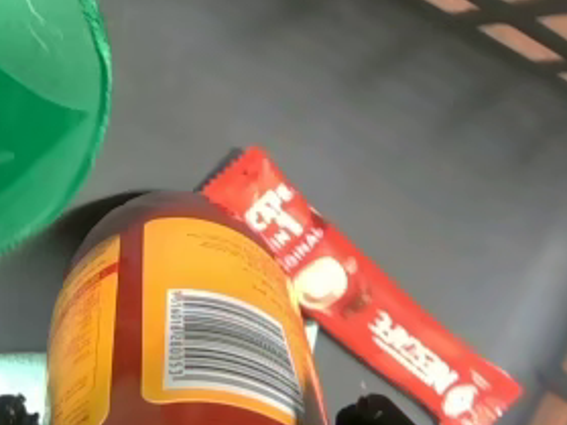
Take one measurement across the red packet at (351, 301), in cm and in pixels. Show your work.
Actual size ≈ 2.7 cm
Opposite edges: (325, 330), (380, 270)
Size in pixels = √((380 − 325)² + (330 − 270)²) = 81 px
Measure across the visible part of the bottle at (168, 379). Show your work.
Actual size ≈ 3.9 cm
Opposite edges: (49, 379), (316, 379)
Size in pixels = 316 − 49 = 267 px
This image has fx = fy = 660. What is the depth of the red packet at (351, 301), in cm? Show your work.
Distance = focal length × actual size / size in pixels = 660 × 2.7 / 81 = 22.0 cm
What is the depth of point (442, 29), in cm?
20.7
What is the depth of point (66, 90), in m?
0.109
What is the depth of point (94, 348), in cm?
9.4
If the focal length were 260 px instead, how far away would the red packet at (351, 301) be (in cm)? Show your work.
Distance = focal length × actual size / size in pixels = 260 × 2.7 / 81 = 8.7 cm
